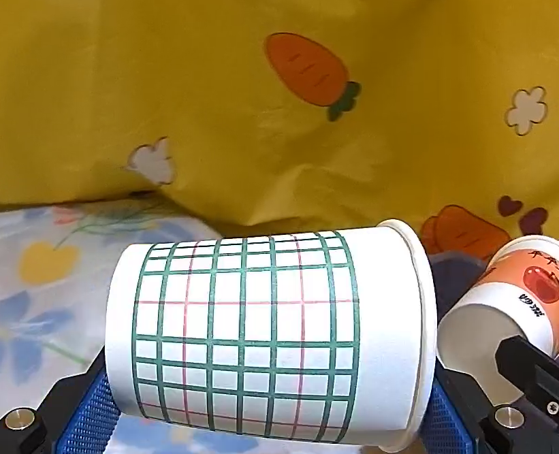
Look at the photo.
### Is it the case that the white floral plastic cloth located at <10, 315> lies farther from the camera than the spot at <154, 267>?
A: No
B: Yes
B

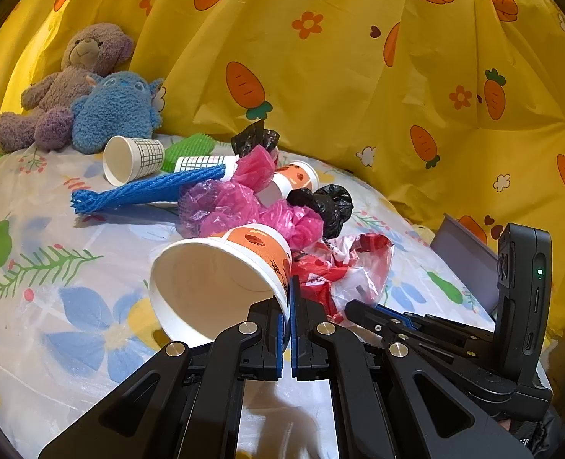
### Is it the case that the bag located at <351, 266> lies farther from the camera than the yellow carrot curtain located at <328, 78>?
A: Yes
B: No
B

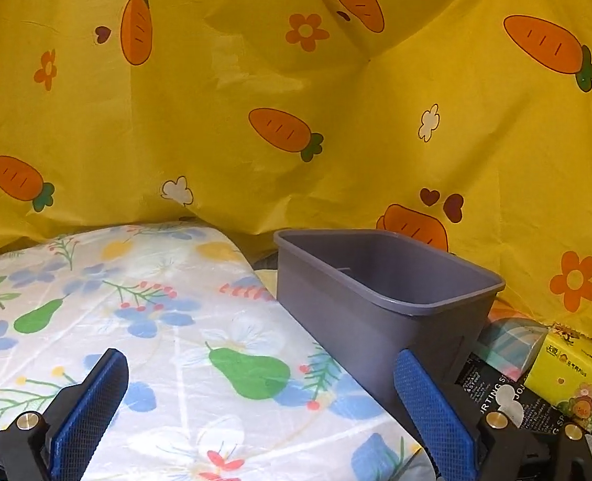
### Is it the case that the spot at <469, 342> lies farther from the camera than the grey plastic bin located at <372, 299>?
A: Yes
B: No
A

